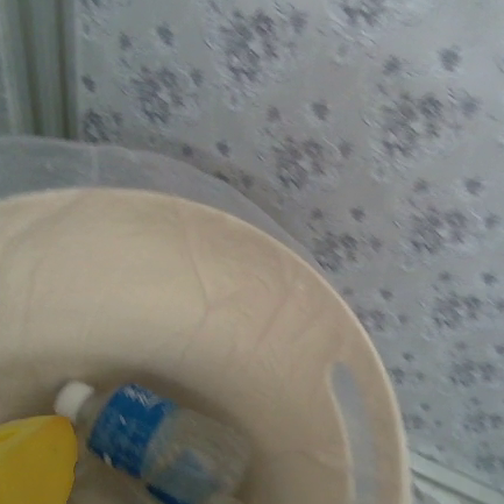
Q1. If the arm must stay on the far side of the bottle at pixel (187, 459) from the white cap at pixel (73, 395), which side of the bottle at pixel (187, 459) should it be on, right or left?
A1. right

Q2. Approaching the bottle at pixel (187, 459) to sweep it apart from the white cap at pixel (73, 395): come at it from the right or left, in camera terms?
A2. left

